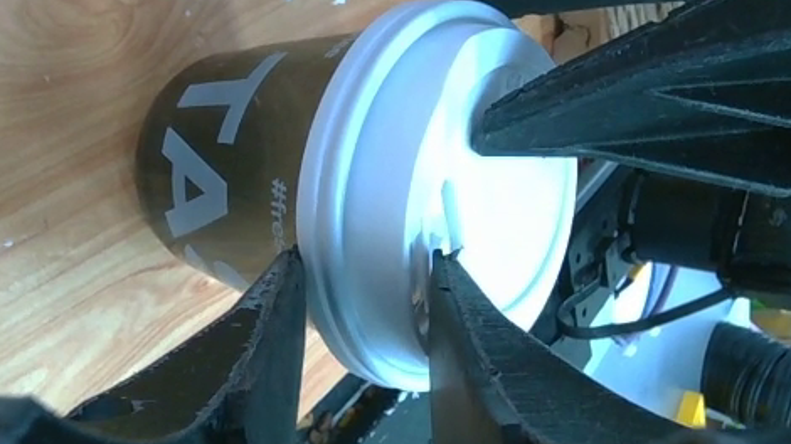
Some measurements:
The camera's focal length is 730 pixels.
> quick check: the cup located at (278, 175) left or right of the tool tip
left
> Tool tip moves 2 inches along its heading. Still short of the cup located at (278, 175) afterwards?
no
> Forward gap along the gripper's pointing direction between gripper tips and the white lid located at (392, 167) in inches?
0.3 inches
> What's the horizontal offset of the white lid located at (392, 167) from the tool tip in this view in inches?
right by 0.2 inches
